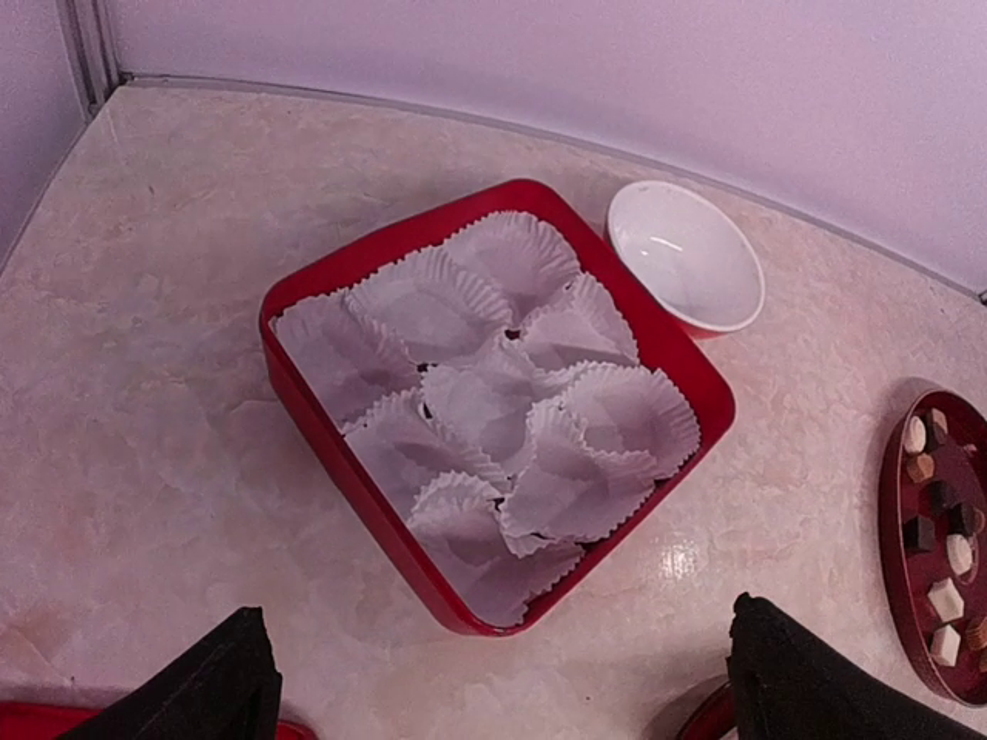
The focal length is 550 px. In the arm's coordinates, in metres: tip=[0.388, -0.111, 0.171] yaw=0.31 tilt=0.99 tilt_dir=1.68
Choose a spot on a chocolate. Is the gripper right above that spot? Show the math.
Chocolate: pixel (919, 531)
Where the gripper would land: (402, 642)
Gap right in the picture ≈ 0.381 m
Gap up in the picture ≈ 0.036 m
Picture right, in the arm's axes = (cos(yaw), sin(yaw)) = (cos(0.31), sin(0.31)) = (0.952, 0.305)
Picture up, in the arm's axes = (-sin(yaw), cos(yaw)) = (-0.305, 0.952)
Move = gap right × picture right + gap up × picture up = 0.381 × (0.952, 0.305) + 0.036 × (-0.305, 0.952) = (0.352, 0.150) m
Goal = tip + move = (0.388, -0.111) + (0.352, 0.150) = (0.740, 0.039) m
Length of the move = √(0.352² + 0.150²) = 0.383 m
Lined up (within 0.02 m)? 0.383 ≥ 0.02, so no
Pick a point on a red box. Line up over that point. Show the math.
Red box: pixel (666, 347)
Where the gripper would land: (402, 642)
Gap right in the picture ≈ 0.135 m
Gap up in the picture ≈ 0.151 m
Picture right, in the arm's axes = (cos(yaw), sin(yaw)) = (cos(0.31), sin(0.31)) = (0.952, 0.305)
Picture up, in the arm's axes = (-sin(yaw), cos(yaw)) = (-0.305, 0.952)
Move = gap right × picture right + gap up × picture up = 0.135 × (0.952, 0.305) + 0.151 × (-0.305, 0.952) = (0.082, 0.185) m
Goal = tip + move = (0.388, -0.111) + (0.082, 0.185) = (0.470, 0.074) m
Length of the move = √(0.082² + 0.185²) = 0.202 m
Lined up to begin with (within 0.02 m)? 0.202 ≥ 0.02, so no
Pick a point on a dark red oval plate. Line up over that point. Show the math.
Dark red oval plate: pixel (902, 574)
Where the gripper would land: (402, 642)
Gap right in the picture ≈ 0.339 m
Gap up in the picture ≈ 0.007 m
Picture right, in the arm's axes = (cos(yaw), sin(yaw)) = (cos(0.31), sin(0.31)) = (0.952, 0.305)
Picture up, in the arm's axes = (-sin(yaw), cos(yaw)) = (-0.305, 0.952)
Move = gap right × picture right + gap up × picture up = 0.339 × (0.952, 0.305) + 0.007 × (-0.305, 0.952) = (0.321, 0.110) m
Goal = tip + move = (0.388, -0.111) + (0.321, 0.110) = (0.709, -0.001) m
Length of the move = √(0.321² + 0.110²) = 0.339 m
Lined up to begin with (within 0.02 m)? 0.339 ≥ 0.02, so no
